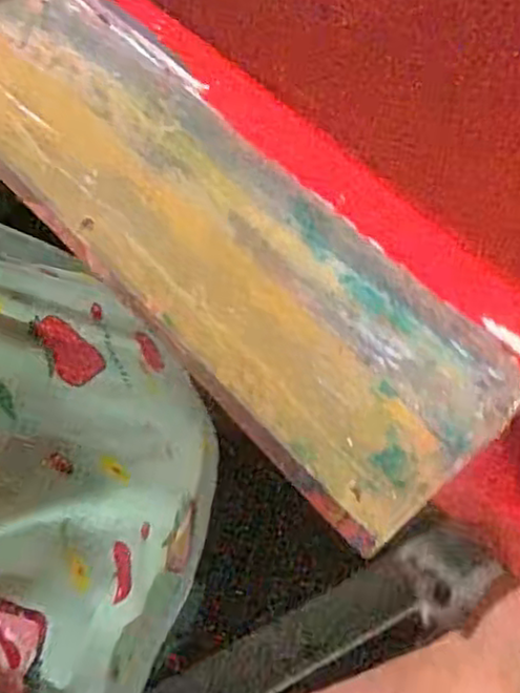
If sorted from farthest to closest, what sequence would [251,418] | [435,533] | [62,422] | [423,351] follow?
[435,533] → [62,422] → [251,418] → [423,351]

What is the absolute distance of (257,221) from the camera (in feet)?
1.02

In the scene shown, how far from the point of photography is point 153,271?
33.4 cm

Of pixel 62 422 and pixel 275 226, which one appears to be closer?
pixel 275 226

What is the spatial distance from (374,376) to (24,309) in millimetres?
193

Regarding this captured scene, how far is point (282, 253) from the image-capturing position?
0.31 m

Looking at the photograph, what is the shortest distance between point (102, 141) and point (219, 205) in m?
0.07

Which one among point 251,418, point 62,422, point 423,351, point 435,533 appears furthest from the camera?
point 435,533

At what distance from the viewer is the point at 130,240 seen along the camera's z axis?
33.7 centimetres

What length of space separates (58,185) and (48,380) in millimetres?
100

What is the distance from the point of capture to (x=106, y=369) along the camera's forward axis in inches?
16.49

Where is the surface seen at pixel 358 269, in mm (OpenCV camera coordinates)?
(40, -32, 296)

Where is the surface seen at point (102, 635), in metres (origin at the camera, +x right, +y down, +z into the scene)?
(-0.076, 0.137, 0.362)

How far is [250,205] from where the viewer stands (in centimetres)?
31.2

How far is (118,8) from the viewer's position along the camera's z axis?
13.13 inches

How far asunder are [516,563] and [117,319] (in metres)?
0.26

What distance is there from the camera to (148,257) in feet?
1.10

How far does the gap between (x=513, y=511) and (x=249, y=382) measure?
11.8cm

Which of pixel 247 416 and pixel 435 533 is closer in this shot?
pixel 247 416

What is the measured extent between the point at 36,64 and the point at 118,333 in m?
0.17

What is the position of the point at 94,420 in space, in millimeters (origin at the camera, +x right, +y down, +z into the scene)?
(-88, 38, 387)

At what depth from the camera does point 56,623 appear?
0.30m

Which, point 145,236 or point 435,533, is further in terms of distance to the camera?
point 435,533
